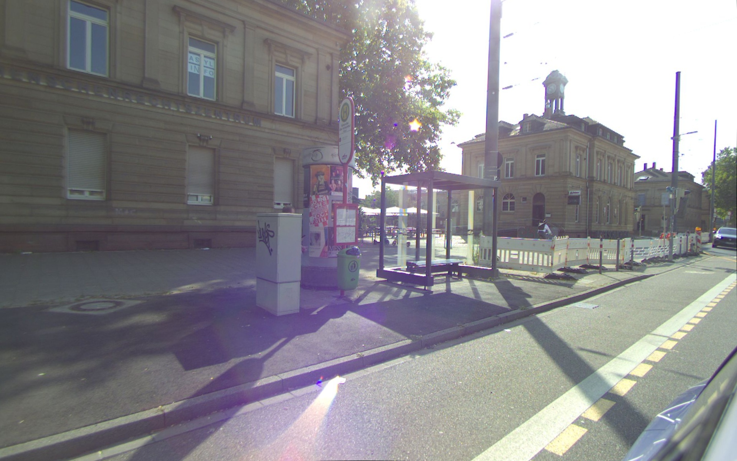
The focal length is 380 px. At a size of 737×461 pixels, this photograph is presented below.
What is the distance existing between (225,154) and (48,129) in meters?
5.26

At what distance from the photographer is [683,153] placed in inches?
1181

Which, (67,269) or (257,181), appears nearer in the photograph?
(67,269)

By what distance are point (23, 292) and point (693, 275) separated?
1761 cm

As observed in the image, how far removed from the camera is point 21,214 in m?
11.0

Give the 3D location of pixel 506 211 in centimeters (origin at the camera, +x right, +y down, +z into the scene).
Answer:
(1531, -151, 4067)

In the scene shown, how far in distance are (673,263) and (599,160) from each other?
27.1 meters

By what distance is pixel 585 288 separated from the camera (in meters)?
9.13

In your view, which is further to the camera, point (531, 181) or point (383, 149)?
point (531, 181)

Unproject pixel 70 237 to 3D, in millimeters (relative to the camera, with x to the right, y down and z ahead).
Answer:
(-8952, 340, 11619)

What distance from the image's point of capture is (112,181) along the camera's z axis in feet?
40.5

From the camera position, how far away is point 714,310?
7142 mm

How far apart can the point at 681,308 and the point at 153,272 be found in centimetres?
1090

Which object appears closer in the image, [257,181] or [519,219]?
[257,181]

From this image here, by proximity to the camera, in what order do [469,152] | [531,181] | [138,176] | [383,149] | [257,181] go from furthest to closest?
[469,152], [531,181], [383,149], [257,181], [138,176]

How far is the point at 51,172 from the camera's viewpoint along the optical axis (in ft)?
37.2

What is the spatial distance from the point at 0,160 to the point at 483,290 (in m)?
13.4

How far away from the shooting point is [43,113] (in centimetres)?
1121

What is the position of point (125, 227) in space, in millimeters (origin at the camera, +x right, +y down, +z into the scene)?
(-7821, 30, 12524)

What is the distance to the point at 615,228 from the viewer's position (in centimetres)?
4297

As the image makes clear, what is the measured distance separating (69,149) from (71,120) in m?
0.89

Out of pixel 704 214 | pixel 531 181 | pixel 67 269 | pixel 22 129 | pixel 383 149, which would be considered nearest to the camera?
pixel 67 269

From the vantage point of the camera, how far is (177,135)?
1355 cm
